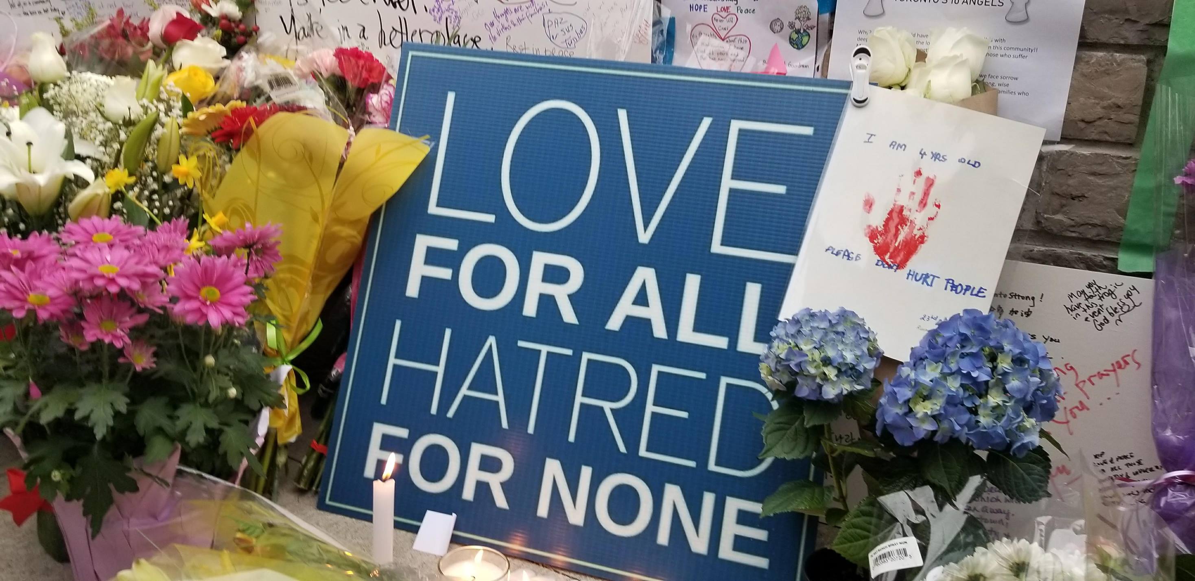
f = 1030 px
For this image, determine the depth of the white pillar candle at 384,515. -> It's 106.1 centimetres away.
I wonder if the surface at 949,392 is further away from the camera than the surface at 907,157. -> no
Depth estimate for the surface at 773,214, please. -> Estimated at 112.6 centimetres.
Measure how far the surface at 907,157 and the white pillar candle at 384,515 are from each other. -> 66.2 centimetres
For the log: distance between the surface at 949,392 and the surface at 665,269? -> roughly 37.1 centimetres
